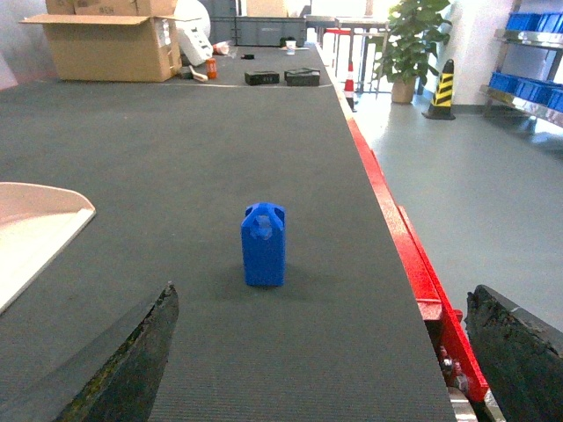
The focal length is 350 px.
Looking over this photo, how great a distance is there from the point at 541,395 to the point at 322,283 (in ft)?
1.15

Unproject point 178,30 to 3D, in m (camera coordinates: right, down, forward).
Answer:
(-0.580, -0.985, 1.834)

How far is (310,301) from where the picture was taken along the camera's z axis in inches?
15.45

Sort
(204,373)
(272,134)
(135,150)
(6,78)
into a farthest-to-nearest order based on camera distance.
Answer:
(6,78)
(272,134)
(135,150)
(204,373)

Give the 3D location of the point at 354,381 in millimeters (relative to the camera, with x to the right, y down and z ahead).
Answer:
(60, 149, 310)

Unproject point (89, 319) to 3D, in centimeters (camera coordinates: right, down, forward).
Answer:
(-21.2, 11.1, 36.9)

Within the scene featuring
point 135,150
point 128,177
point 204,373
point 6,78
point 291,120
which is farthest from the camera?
point 6,78

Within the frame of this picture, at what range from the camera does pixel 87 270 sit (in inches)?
17.29

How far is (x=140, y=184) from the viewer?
0.66 m

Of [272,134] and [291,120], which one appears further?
[291,120]

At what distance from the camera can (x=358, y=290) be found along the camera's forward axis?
409mm

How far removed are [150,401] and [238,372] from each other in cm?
25.4

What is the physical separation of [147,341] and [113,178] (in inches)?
26.78

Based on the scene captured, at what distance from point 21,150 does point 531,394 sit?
100.7 cm

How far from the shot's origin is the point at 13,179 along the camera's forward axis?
2.176 ft

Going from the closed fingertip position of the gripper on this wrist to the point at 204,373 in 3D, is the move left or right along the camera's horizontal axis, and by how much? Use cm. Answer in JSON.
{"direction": "left", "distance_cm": 8.5}

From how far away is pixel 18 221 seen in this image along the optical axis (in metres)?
0.53

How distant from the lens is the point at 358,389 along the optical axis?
0.30m

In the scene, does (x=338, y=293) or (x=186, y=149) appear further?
(x=186, y=149)

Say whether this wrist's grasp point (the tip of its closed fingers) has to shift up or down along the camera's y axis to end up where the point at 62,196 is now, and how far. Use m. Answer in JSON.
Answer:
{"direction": "up", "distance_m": 0.054}

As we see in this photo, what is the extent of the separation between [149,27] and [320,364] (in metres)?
1.52

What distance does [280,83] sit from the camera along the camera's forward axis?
1.54 meters

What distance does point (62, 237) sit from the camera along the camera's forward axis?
0.49 metres

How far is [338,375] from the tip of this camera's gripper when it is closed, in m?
0.25

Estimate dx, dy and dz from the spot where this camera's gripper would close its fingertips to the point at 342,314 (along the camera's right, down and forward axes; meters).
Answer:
(0.050, 0.083, 0.275)

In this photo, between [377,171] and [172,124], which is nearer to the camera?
[377,171]

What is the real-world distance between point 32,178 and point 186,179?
0.30 m
